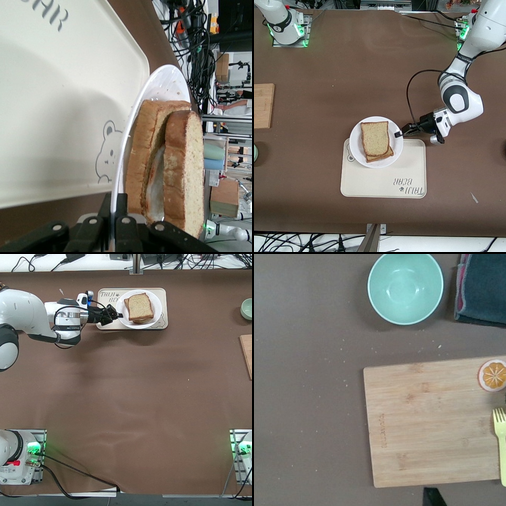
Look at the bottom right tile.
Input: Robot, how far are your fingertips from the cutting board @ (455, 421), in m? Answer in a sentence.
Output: The gap from the gripper tips to the cutting board @ (455, 421) is around 0.425 m.
